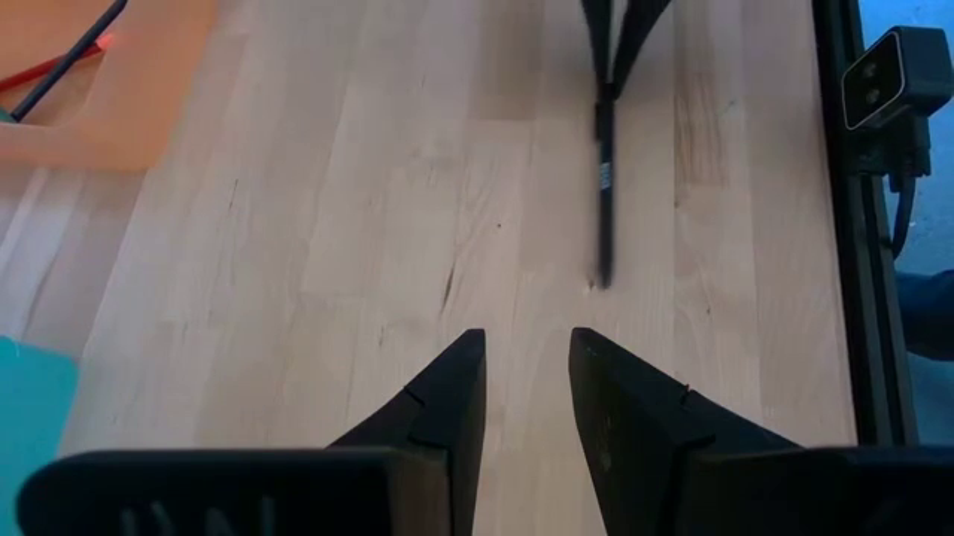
### Along the gripper's pointing direction, how far is the fingertip plane from the orange bin near <100, 121> in cm?
About 22.7 cm, forward only.

### Measure how far the orange bin near <100, 121> sits above or below the gripper's centerline in the wrist view. I need it in cm.
Target offset 4.3 cm up.

### Q: lateral offset of the orange bin near <100, 121> from the end effector's fingertips. I need it in cm.
Probably 25.8 cm to the left.

